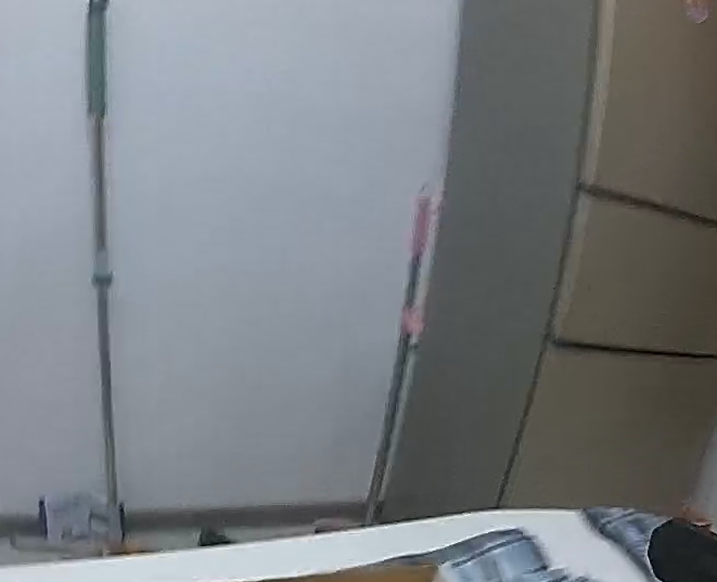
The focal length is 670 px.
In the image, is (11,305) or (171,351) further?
(171,351)

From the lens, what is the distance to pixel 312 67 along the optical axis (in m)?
1.272

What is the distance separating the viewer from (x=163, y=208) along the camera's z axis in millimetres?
1246

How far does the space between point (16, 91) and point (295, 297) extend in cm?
69.6

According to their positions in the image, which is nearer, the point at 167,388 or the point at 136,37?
the point at 136,37

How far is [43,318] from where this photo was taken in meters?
1.217

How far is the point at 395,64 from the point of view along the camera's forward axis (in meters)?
1.329

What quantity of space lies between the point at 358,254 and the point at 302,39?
1.511 feet

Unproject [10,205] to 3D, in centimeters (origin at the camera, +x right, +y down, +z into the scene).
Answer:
(-63.8, -18.7, 113.3)

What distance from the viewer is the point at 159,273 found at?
1277mm

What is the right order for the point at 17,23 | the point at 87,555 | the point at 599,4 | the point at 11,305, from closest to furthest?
the point at 599,4 < the point at 17,23 < the point at 11,305 < the point at 87,555

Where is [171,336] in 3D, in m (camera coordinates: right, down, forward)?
(-0.378, 0.090, 1.321)

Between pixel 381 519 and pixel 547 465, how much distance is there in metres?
0.667

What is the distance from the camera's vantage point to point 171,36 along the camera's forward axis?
1.162 meters

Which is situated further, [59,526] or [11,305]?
[59,526]

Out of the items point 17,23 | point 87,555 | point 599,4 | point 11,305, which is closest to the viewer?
point 599,4

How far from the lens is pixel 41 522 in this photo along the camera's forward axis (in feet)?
4.374

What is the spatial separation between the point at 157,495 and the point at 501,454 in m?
0.782

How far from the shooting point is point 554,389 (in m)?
1.085

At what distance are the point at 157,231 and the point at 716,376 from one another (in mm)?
1152

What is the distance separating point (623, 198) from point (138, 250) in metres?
0.884

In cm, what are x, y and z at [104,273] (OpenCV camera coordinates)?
(-47.4, -4.3, 120.2)

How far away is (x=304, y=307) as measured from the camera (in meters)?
1.408
